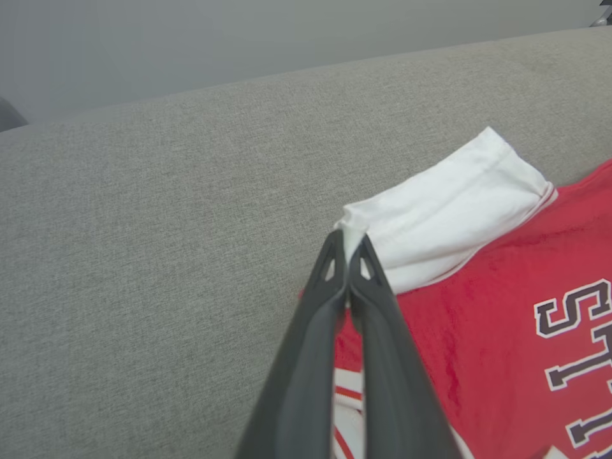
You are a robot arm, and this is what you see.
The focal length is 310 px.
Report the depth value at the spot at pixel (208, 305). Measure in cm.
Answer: About 19.9 centimeters from the camera.
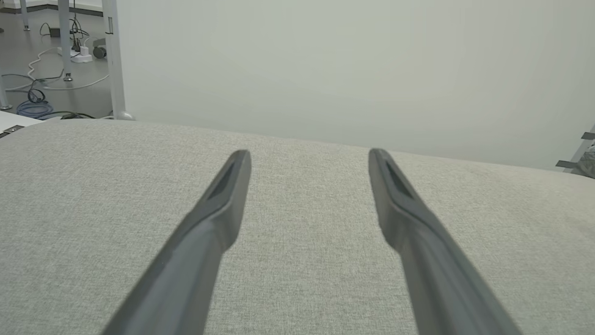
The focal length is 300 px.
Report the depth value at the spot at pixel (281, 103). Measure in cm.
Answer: About 68.9 centimeters from the camera.
